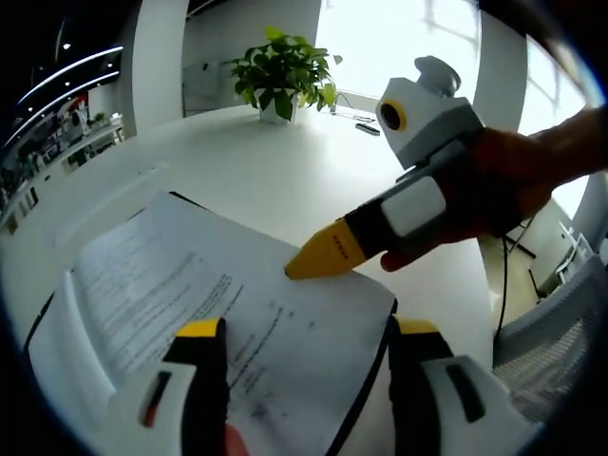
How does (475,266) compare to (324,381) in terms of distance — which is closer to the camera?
(324,381)

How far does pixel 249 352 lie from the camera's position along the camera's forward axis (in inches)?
4.11

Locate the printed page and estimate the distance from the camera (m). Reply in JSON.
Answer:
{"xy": [170, 275], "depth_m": 0.138}

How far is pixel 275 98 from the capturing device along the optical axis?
0.51 metres

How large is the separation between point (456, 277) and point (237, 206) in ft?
0.91

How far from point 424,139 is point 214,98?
3.22m

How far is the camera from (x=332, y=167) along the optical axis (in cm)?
35.1

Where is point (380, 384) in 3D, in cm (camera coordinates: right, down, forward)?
(5.1, 10.8, 10.1)

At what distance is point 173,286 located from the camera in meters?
0.13

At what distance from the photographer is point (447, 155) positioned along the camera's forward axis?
0.09m

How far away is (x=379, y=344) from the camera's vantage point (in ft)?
0.38

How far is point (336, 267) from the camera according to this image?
4.42 inches

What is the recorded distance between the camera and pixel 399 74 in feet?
4.84

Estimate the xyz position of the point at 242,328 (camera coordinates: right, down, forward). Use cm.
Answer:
(-4.3, 6.7, 11.7)

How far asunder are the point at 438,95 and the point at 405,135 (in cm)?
4.4

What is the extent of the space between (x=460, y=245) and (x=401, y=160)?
0.568 feet

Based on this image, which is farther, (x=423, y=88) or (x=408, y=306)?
(x=408, y=306)

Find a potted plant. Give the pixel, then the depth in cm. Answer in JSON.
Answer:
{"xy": [284, 71], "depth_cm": 46.5}
